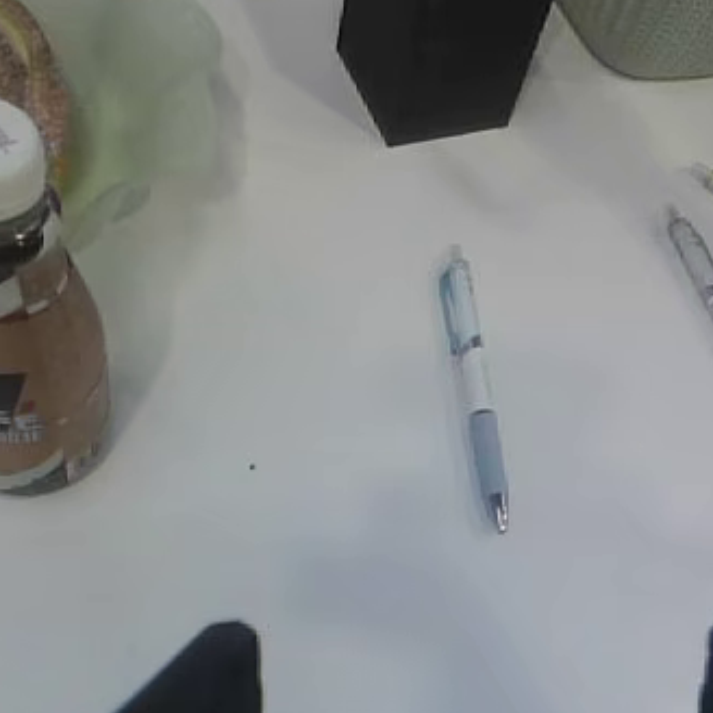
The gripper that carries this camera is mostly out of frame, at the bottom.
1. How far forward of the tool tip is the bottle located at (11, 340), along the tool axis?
~21.0 cm.
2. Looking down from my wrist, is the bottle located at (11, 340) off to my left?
Yes.
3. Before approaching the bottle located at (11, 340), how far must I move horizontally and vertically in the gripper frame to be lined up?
Left: 14.1 cm, down: 2.3 cm.
